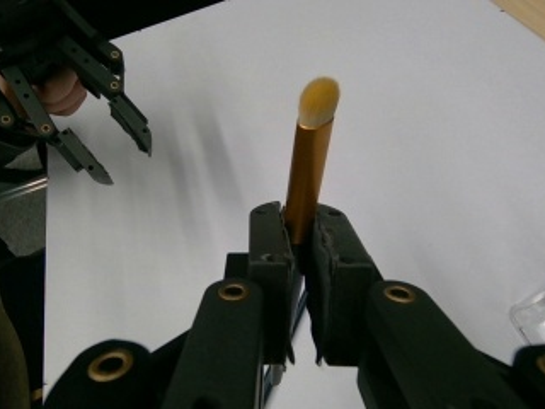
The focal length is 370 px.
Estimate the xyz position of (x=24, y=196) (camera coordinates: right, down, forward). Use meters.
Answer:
(-0.823, -0.026, 1.190)

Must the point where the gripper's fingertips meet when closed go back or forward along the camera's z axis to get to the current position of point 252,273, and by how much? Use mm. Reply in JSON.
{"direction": "back", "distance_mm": 36}

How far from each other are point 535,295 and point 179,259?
9.77 inches

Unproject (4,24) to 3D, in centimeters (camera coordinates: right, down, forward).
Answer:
(-16.6, -11.2, 22.1)

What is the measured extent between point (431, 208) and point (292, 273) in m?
0.238

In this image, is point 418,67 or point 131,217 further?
point 418,67

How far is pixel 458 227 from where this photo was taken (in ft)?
0.908

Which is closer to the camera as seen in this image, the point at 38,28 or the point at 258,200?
the point at 38,28

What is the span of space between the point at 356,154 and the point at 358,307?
10.44 inches

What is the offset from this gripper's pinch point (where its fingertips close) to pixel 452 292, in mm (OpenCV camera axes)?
(117, 52, 140)

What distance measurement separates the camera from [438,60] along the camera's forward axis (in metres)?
0.371

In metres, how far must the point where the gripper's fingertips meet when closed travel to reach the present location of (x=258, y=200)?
0.205

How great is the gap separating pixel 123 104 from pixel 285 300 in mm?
223

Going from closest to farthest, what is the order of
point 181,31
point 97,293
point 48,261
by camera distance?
point 97,293 < point 48,261 < point 181,31

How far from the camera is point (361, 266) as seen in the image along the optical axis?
0.244 ft

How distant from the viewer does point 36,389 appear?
370 mm

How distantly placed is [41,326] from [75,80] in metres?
0.291

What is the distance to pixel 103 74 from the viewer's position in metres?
0.245

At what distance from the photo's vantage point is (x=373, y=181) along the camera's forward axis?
12.15 inches

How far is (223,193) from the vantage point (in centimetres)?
32.6

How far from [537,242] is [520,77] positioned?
0.169 m

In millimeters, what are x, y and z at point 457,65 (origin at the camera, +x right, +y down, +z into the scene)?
(179, -134, 364)

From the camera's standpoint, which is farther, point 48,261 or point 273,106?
point 273,106

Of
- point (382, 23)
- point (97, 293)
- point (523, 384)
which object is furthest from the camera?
point (382, 23)

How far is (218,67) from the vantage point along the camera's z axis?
420 millimetres

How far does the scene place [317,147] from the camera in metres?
0.082

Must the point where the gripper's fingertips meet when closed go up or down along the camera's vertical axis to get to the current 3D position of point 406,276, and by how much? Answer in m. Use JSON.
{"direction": "down", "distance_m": 0.044}
